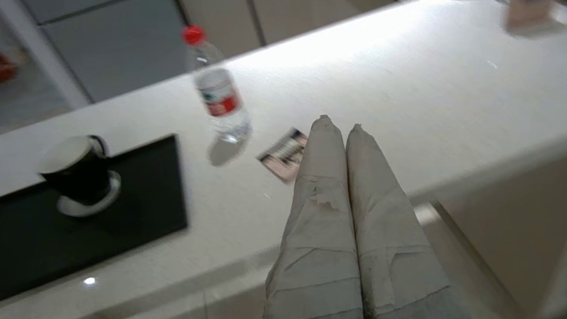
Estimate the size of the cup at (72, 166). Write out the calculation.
Real size ~ 10.7 cm
Endpoints: (69, 138), (78, 203)
Size in pixels = sqrt((78 - 69)**2 + (203 - 138)**2) = 66 px
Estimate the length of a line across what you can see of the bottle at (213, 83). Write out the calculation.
Real size ~ 5.9 cm
Endpoints: (198, 90), (230, 76)
Size in pixels = sqrt((230 - 198)**2 + (90 - 76)**2) = 35 px
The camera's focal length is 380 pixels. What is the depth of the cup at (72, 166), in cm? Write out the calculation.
Depth = focal length * real size / size in pixels = 380 * 10.7 / 66 = 61.6 cm
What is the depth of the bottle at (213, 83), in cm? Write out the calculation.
Depth = focal length * real size / size in pixels = 380 * 5.9 / 35 = 64.1 cm
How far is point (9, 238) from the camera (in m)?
0.626
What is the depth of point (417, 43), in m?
0.823
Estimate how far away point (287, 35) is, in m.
2.098
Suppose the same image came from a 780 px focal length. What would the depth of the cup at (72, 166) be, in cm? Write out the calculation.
Depth = focal length * real size / size in pixels = 780 * 10.7 / 66 = 126.5 cm
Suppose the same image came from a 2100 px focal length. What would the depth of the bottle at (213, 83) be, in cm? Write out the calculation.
Depth = focal length * real size / size in pixels = 2100 * 5.9 / 35 = 354.0 cm
